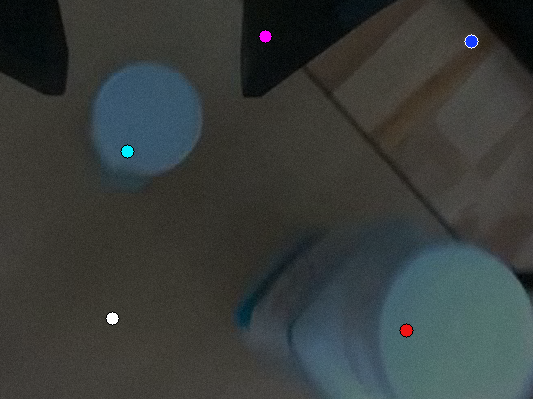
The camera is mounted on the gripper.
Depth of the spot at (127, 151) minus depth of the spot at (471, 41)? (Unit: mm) -176 millimetres.
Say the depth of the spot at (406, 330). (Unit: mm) 116 millimetres.
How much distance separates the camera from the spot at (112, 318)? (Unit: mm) 177 millimetres.
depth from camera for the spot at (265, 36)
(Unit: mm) 80 millimetres.
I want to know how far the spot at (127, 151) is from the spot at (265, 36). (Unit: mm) 58 millimetres.
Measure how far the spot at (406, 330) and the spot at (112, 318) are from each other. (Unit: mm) 103 millimetres.
